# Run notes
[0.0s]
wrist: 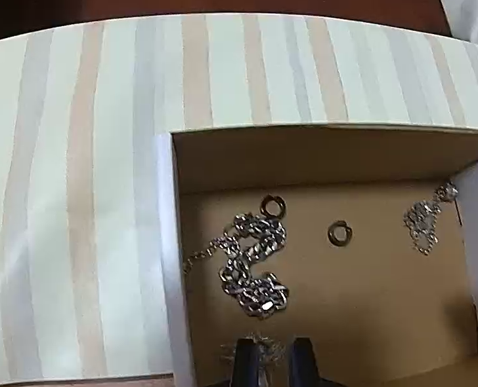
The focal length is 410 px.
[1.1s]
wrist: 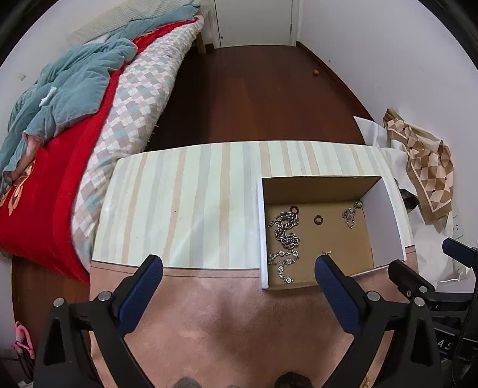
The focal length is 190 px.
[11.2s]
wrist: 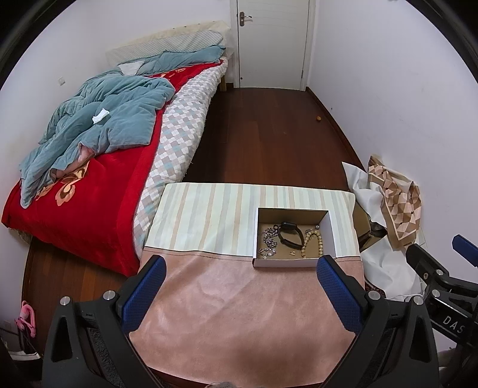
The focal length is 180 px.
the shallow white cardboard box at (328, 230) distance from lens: 16 inches
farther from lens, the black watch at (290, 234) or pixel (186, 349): The black watch at (290, 234)
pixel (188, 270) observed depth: 16 inches
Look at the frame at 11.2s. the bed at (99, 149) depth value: 23 inches
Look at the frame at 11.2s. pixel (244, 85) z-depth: 80 inches
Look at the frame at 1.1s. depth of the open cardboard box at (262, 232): 7 inches
